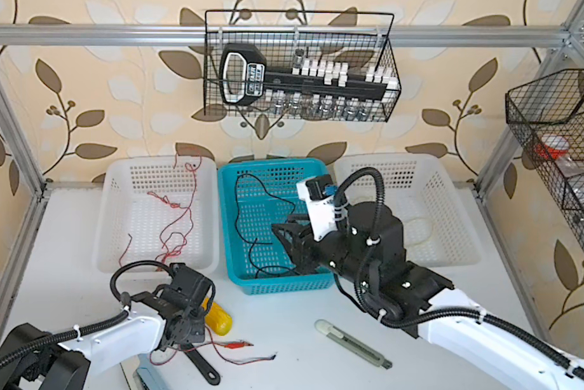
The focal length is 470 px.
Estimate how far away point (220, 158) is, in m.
1.19
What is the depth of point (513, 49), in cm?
96.7
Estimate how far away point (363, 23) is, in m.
0.92
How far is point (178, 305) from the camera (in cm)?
73.0
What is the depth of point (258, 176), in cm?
114.1
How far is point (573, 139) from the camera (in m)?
0.89
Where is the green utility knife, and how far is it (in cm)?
(322, 326), 96.4 cm
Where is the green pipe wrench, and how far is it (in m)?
(213, 377), 0.898 m
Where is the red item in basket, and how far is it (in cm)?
(554, 153), 82.2 cm
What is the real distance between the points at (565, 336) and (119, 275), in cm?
92.0
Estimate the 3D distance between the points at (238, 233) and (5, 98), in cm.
61.3
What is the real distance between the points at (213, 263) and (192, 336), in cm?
16.6
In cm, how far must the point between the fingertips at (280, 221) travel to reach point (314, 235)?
10.5
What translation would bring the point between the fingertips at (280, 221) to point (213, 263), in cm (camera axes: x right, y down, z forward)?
-11.9, 8.2, 16.8
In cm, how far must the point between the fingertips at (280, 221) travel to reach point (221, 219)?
26.0
